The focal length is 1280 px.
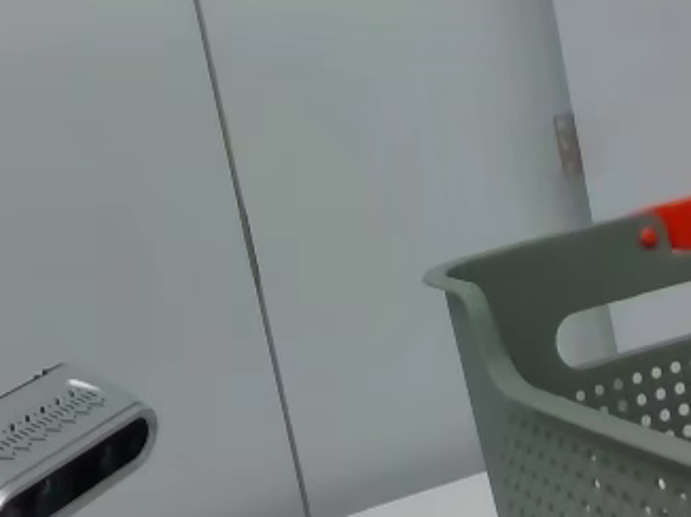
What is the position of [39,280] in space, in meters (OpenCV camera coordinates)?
(-0.199, 0.015, 0.822)

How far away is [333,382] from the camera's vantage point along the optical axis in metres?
0.902

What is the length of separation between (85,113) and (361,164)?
0.197 metres

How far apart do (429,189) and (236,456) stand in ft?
0.758

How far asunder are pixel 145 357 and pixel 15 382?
0.086 meters

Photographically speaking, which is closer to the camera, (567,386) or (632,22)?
(567,386)

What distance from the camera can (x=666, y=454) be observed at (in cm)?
38.7

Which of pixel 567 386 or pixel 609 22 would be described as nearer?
pixel 567 386

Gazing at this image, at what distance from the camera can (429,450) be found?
932 millimetres

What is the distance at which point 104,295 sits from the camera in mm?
838

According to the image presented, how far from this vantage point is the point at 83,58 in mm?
820

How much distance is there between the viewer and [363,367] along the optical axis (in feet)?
2.984

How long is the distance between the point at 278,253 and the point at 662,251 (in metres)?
0.324

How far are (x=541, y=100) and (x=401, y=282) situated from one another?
0.550 ft

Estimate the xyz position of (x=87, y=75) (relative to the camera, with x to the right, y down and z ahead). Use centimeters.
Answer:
(-16.7, -11.9, 82.2)

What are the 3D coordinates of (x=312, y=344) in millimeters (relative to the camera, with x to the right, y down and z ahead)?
(-23, 60, 895)

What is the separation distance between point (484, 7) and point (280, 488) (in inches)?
14.47

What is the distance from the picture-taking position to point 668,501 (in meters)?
0.405

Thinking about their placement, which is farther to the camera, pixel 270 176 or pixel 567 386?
pixel 270 176

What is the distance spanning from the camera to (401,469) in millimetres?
926

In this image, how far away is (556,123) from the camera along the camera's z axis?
936mm
